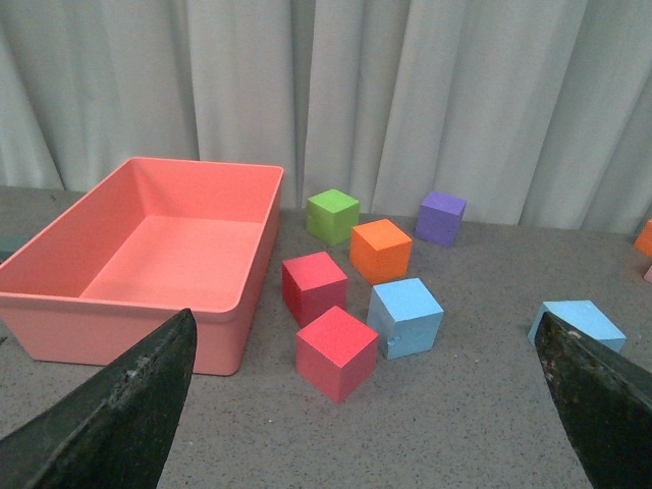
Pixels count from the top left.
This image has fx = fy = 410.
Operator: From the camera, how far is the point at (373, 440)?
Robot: Approximately 37.0 centimetres.
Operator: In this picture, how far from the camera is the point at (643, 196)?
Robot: Looks like 68.8 centimetres.
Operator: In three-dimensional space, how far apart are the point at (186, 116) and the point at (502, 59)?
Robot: Straight line: 49.8 centimetres.
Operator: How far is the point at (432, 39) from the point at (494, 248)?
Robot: I get 33.3 centimetres.
